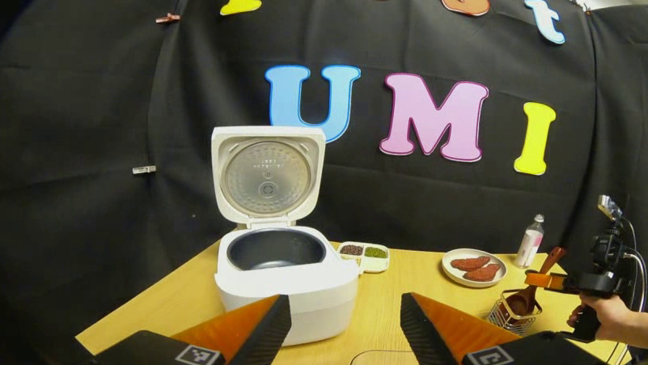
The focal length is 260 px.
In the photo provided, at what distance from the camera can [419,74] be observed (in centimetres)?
72.4

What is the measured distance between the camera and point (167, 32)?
2.610 ft

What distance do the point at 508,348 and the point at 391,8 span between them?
0.993 m

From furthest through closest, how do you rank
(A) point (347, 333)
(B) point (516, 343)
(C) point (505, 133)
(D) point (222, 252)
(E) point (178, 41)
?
(E) point (178, 41)
(C) point (505, 133)
(D) point (222, 252)
(A) point (347, 333)
(B) point (516, 343)

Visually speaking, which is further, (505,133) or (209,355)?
(505,133)

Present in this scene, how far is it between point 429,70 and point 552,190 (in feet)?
2.349

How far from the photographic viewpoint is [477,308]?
0.467 metres

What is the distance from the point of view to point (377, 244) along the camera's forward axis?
88.9 cm

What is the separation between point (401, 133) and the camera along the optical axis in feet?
2.564

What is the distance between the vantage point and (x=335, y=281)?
35.6cm

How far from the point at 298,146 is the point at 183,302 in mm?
486

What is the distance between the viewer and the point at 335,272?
376 millimetres

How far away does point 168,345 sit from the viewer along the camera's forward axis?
0.221 ft

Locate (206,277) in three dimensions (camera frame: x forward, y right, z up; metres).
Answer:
(0.594, -0.314, -0.282)

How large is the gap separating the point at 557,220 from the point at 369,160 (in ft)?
2.851

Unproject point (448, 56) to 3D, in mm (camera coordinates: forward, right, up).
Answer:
(681, 399, 471)

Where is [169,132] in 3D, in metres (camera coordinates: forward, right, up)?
(0.911, -0.639, 0.229)

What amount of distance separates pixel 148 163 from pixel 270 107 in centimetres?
61.4

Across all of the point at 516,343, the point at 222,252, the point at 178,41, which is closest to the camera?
the point at 516,343

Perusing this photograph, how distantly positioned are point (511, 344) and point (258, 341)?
105 mm

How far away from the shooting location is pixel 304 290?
334 mm

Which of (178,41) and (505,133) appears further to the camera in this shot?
(178,41)
